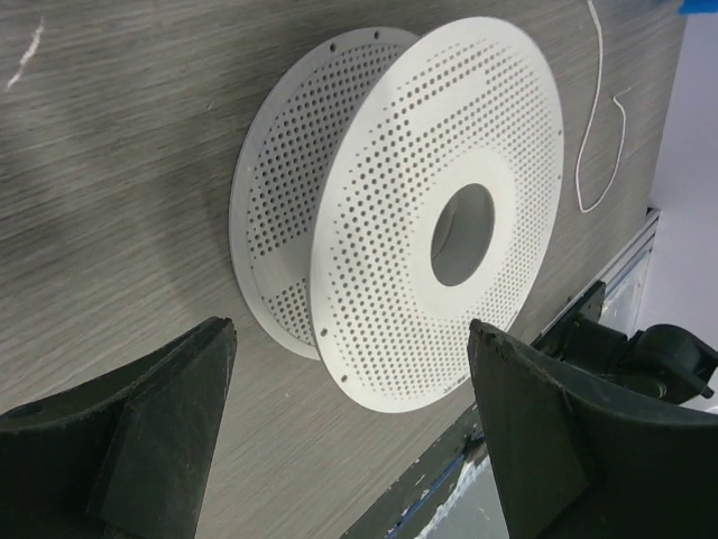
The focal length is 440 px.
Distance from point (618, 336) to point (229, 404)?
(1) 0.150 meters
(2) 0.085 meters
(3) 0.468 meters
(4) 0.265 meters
3
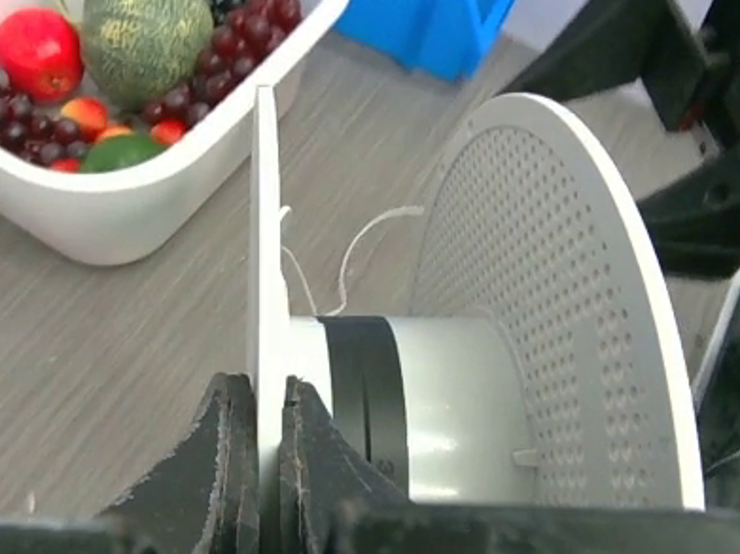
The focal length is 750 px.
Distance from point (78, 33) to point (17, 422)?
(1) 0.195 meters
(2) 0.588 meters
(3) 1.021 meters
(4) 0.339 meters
4
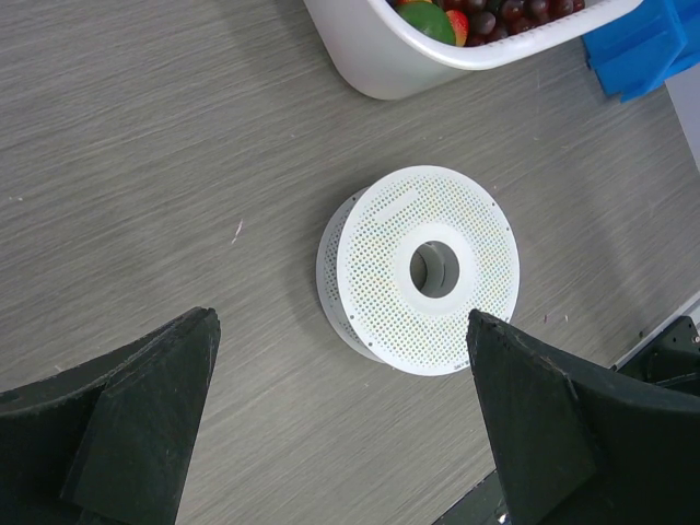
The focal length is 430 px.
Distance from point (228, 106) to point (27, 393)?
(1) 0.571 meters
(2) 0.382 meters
2
